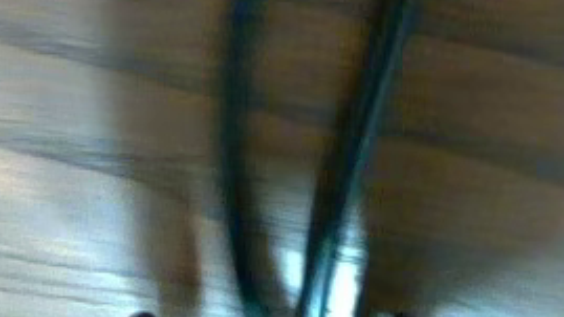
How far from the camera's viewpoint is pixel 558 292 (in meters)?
0.09

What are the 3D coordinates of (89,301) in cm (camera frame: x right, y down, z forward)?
(-2.9, 2.1, 10.3)

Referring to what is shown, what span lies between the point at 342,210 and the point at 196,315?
28mm

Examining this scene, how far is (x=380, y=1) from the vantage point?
0.265ft

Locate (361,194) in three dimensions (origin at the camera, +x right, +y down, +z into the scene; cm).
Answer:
(1.0, 0.5, 9.1)

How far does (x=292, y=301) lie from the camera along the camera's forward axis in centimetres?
9.9

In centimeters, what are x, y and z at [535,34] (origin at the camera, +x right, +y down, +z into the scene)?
(3.0, -1.5, 8.0)

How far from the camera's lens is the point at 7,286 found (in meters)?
0.10

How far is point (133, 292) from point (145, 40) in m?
0.04

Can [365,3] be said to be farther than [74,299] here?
No

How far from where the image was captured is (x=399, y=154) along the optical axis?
0.09 m

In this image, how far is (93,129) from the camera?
0.09m

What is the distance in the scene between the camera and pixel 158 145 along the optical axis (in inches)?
3.60

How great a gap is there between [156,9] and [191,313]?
0.147 ft

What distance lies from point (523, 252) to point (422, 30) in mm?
33

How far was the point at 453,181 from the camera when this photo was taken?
8.9cm

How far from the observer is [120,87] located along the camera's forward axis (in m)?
0.09
